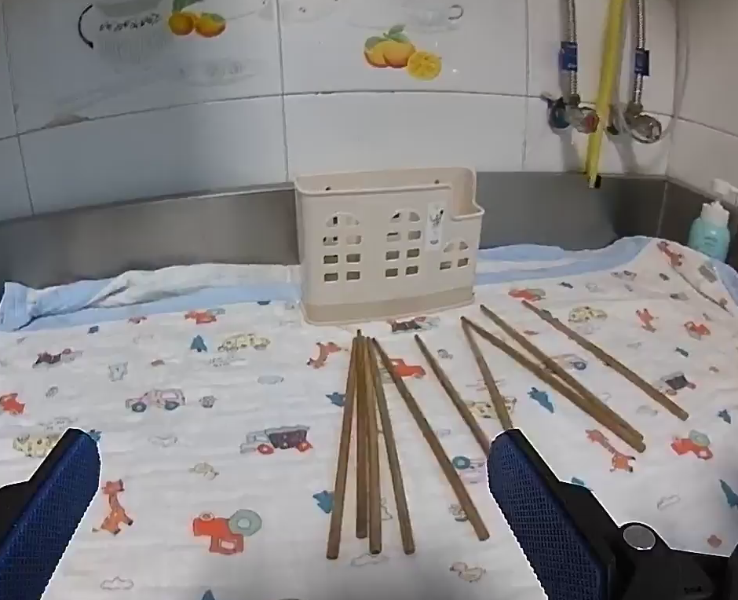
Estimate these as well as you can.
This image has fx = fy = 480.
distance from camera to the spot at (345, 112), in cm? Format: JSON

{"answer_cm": 55.4}

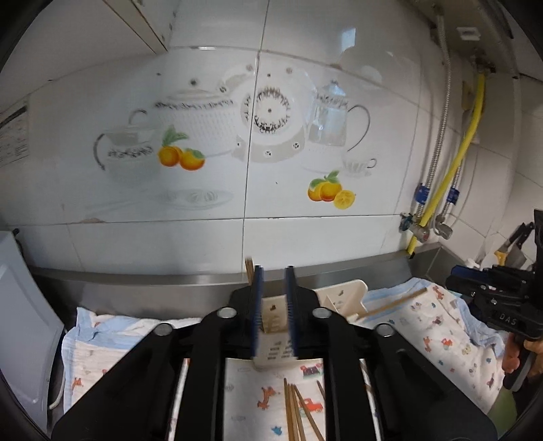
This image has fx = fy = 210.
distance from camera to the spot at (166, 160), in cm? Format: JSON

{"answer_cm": 24.9}

